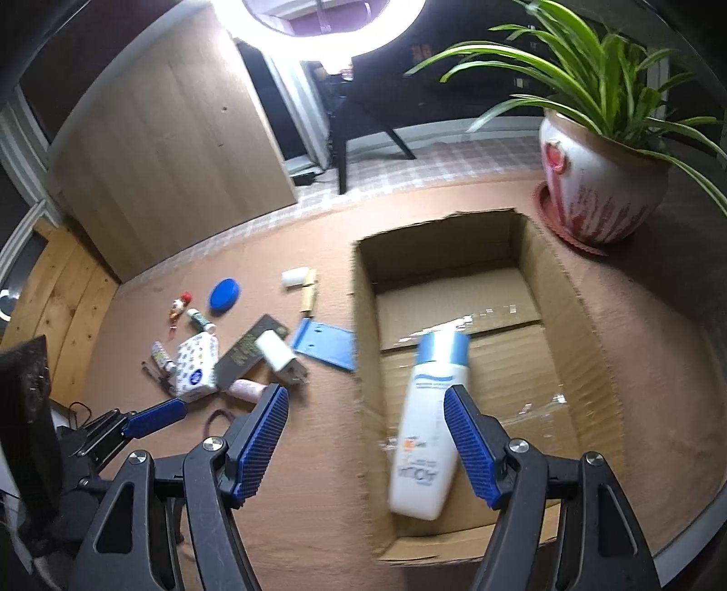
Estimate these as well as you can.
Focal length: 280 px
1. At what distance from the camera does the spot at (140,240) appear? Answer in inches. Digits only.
17.9
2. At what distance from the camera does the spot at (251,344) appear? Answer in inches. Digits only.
11.6
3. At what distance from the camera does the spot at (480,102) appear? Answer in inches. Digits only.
15.9
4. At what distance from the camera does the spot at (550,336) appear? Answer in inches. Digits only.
8.1
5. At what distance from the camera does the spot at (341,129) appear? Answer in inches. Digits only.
13.8
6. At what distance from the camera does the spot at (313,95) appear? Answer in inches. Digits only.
14.6
